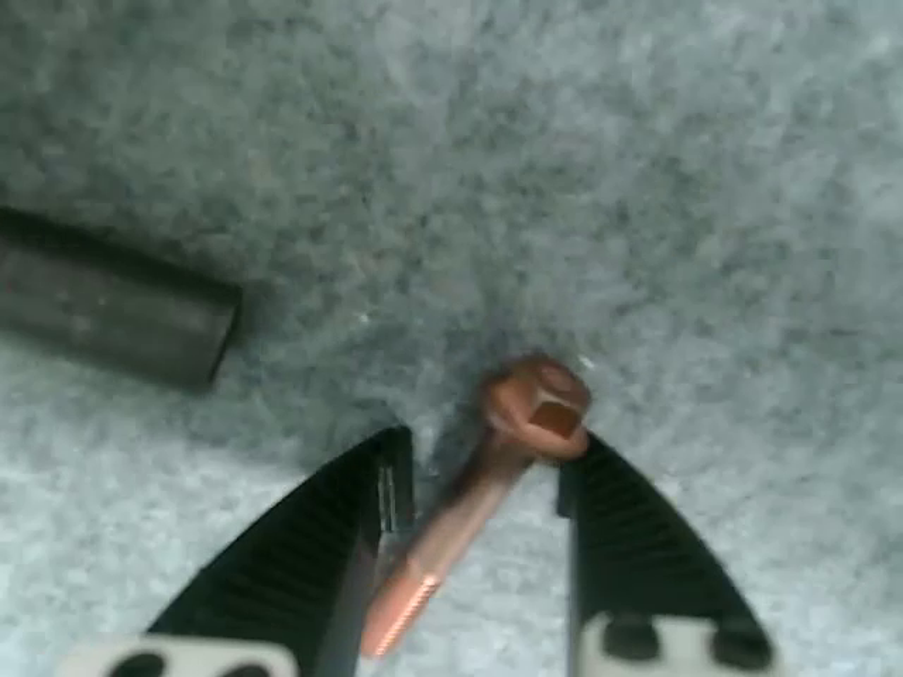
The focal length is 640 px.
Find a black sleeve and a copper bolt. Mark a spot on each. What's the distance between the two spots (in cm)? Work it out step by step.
Black sleeve: pixel (112, 305), depth ≈ 8.6 cm
Copper bolt: pixel (529, 406), depth ≈ 10.0 cm
Gap in the image plane ≈ 6.0 cm
Depth gap = 10.0 - 8.6 = 1.4 cm
Distance = √(gap in the image plane² + depth gap²) = √(6.0² + 1.4²) = 6.2 cm
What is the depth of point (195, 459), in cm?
11.6
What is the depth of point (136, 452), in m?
0.113
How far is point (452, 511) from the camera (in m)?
0.120
